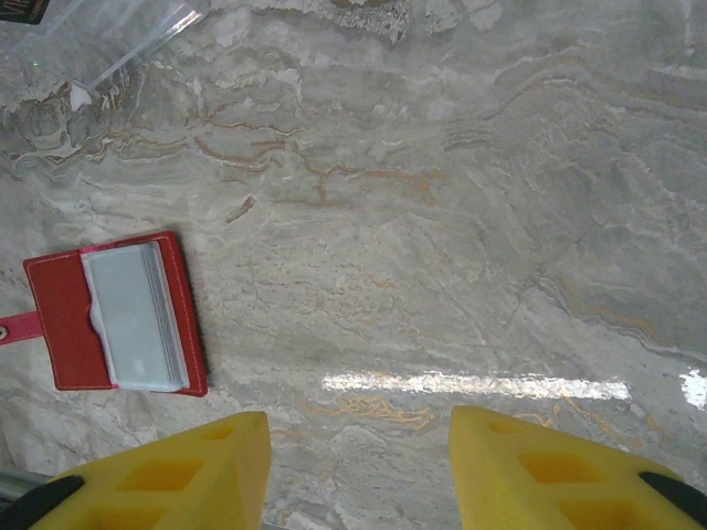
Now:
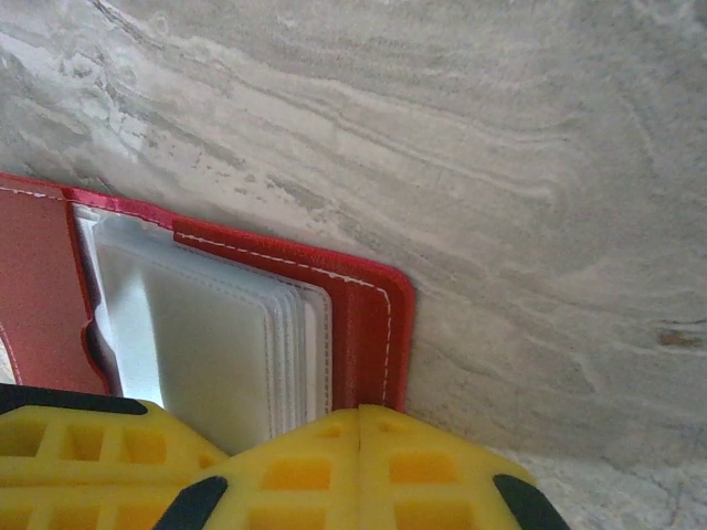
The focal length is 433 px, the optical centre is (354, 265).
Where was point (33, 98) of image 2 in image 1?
[64, 221]
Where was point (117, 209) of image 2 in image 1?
[96, 250]
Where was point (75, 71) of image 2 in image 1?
[79, 206]
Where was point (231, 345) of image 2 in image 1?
[133, 273]
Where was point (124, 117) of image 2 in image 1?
[97, 216]
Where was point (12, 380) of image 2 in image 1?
[48, 387]
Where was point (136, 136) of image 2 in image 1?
[101, 221]
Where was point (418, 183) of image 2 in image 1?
[173, 204]
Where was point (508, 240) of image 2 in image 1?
[194, 210]
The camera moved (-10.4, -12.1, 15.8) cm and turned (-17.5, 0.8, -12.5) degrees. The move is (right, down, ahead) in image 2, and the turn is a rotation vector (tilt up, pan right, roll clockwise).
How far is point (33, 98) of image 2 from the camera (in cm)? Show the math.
Match in image 1: (64, 221)
Lens distortion: small
Corrected for the turn = (64, 221) rotated by (17.5, -0.8, 12.5) degrees = (57, 5)
Parallax in y = 5 - 98 = -93 px
Pixels from centre = 5 - 265 = -260 px
Depth = (focal length * move down - pixels from centre * move ahead) / parallax = (433 * (-12.1) - (-260) * 15.8) / (-93) = (-5239.3 - (-4108)) / (-93) = -1131.3 / (-93) = 12.2 cm
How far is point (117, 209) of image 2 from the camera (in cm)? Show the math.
Match in image 1: (96, 250)
Lens distortion: small
Corrected for the turn = (96, 250) rotated by (17.5, -0.8, 12.5) degrees = (92, 49)
Parallax in y = 49 - 209 = -160 px
Pixels from centre = 49 - 265 = -216 px
Depth = (focal length * move down - pixels from centre * move ahead) / parallax = (433 * (-12.1) - (-216) * 15.8) / (-160) = (-5239.3 - (-3412.8)) / (-160) = -1826.5 / (-160) = 11.4 cm
